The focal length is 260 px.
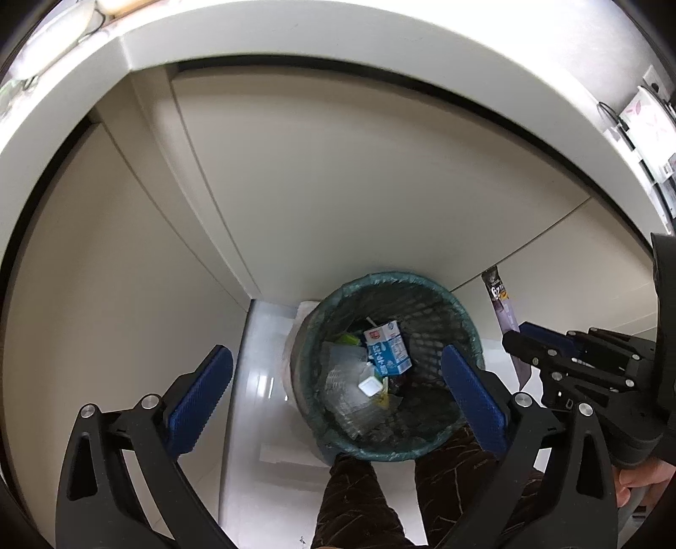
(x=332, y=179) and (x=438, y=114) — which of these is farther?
(x=332, y=179)

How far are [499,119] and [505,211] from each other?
11.6 centimetres

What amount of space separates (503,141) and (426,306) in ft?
1.001

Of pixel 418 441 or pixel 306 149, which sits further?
pixel 418 441

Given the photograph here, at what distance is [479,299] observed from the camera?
1.442ft

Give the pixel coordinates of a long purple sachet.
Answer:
(500,304)

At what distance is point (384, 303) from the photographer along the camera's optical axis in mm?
444

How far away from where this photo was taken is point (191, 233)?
0.319 metres

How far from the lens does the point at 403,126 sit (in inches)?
6.19

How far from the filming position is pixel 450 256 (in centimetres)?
31.9

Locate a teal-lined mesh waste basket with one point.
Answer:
(380, 277)

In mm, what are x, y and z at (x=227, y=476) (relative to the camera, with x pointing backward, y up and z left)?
(-610, -647, 353)

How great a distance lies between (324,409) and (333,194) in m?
0.269

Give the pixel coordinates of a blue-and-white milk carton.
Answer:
[387,348]

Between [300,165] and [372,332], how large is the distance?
390 millimetres

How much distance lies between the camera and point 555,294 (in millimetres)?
347

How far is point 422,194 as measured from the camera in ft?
0.733

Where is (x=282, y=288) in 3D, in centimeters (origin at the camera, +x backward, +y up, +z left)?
(-57.7, -2.4, 11.8)

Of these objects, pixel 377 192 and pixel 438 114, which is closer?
pixel 438 114

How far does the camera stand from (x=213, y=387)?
0.086 meters
